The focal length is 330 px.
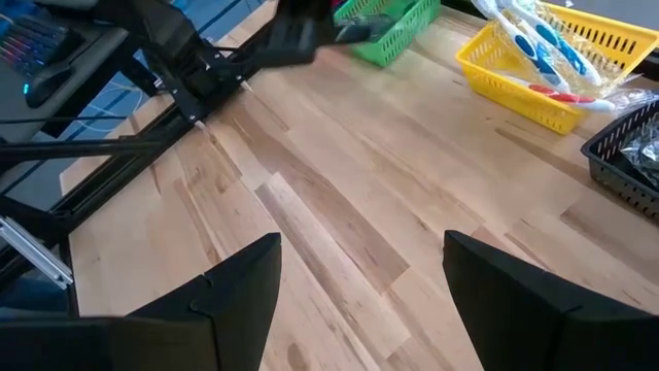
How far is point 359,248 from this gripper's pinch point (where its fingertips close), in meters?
0.28

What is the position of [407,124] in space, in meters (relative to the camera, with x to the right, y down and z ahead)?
(0.094, -0.081, 0.436)

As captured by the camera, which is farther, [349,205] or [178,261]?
[178,261]

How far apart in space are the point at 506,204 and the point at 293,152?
285 mm

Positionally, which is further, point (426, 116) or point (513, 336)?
point (426, 116)

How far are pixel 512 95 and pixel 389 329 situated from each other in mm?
281

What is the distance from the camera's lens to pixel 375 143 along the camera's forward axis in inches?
17.33

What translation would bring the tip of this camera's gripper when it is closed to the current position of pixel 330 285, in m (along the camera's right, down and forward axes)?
(-0.017, 0.093, 0.261)

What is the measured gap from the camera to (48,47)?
810 millimetres

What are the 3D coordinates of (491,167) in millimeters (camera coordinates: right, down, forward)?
(173, -20, 367)

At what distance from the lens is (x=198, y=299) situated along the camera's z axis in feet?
0.20

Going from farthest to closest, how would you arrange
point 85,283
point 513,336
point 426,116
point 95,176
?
point 95,176 → point 85,283 → point 426,116 → point 513,336

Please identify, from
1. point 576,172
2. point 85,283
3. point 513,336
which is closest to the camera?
point 513,336

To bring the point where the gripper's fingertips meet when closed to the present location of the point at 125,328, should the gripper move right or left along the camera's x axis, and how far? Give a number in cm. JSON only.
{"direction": "left", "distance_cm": 3.4}

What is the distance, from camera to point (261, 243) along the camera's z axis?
95mm

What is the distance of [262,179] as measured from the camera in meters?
0.48

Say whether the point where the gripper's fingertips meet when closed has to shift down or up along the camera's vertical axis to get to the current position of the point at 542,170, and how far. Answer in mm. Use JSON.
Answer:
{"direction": "up", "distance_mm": 34}

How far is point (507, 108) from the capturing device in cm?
39.4

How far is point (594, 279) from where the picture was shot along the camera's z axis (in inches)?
11.27

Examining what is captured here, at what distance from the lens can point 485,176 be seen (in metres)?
0.36

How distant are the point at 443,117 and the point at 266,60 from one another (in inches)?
9.36

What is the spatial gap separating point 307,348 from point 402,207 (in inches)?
7.22

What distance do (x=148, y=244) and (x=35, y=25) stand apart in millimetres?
900

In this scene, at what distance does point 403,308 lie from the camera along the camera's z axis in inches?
13.07

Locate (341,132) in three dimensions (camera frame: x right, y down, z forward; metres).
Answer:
(0.008, -0.075, 0.471)

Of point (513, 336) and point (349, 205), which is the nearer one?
point (513, 336)

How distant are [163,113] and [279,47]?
44.6 cm
